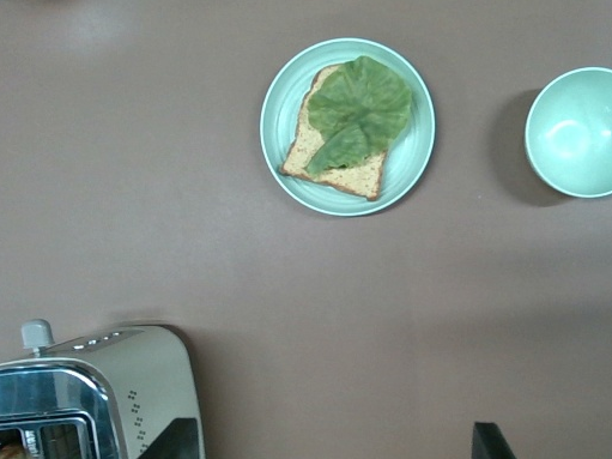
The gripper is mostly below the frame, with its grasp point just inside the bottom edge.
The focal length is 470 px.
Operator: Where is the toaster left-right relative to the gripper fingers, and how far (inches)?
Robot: left 9.4
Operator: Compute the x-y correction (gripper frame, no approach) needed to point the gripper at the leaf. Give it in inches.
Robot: right 0.1 and up 8.5
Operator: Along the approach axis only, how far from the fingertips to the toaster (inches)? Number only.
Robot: 9.4
